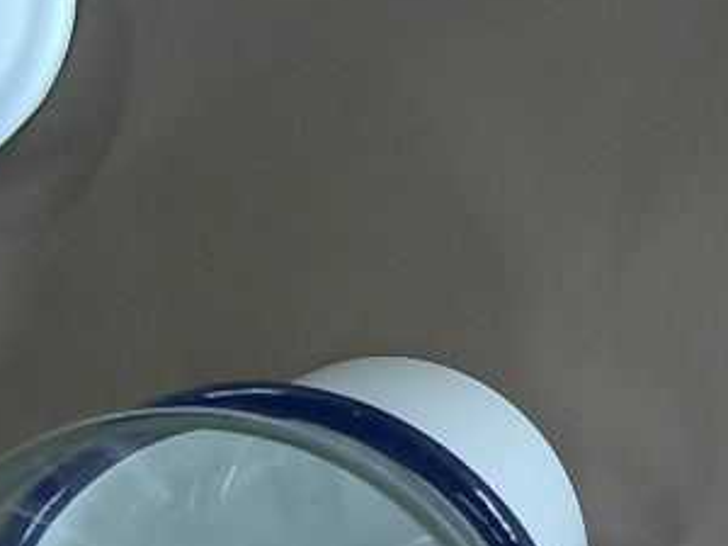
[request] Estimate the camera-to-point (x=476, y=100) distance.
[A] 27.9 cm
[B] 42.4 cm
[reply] [A]
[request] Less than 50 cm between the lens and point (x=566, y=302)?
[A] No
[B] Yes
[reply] [B]
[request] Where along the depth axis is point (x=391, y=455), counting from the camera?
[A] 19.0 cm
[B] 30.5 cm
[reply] [A]
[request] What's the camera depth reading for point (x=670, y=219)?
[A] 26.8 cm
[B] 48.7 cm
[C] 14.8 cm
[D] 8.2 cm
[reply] [A]
